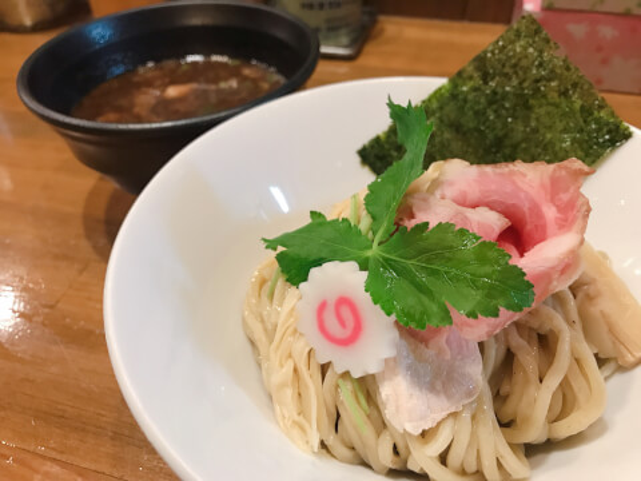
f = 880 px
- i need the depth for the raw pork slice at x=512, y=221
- 35.6 centimetres
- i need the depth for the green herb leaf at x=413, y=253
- 32.3 centimetres
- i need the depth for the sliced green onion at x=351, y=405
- 33.1 centimetres
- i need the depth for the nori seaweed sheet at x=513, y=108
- 41.2 centimetres
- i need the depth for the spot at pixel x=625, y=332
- 33.8 centimetres
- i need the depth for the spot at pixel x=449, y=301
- 30.8 centimetres
